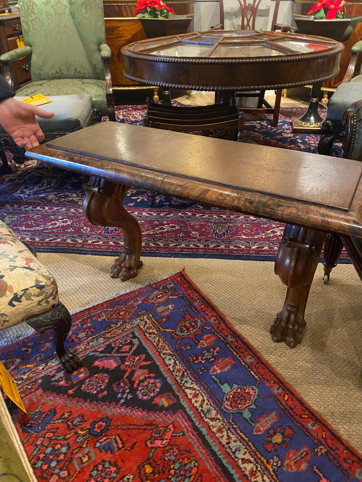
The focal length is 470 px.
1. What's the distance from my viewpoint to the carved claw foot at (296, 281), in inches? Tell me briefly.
In camera coordinates, the carved claw foot at (296, 281) has a depth of 63.0 inches.
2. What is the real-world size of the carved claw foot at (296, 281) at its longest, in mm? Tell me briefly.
From one end to the other, the carved claw foot at (296, 281) is roughly 401 millimeters.
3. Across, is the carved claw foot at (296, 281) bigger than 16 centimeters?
No
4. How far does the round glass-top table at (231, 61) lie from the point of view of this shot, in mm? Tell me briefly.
Looking through the camera, the round glass-top table at (231, 61) is about 2160 millimeters away.
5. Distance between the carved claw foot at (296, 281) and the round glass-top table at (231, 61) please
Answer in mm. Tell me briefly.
Straight-line distance, the carved claw foot at (296, 281) to the round glass-top table at (231, 61): 1119 millimeters.
